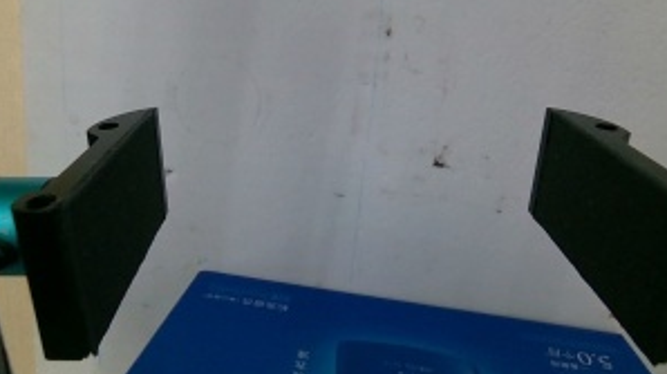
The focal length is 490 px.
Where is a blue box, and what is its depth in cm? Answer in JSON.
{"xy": [256, 337], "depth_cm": 24.0}
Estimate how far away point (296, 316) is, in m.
0.26
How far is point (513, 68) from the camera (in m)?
0.25
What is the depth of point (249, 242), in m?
0.29
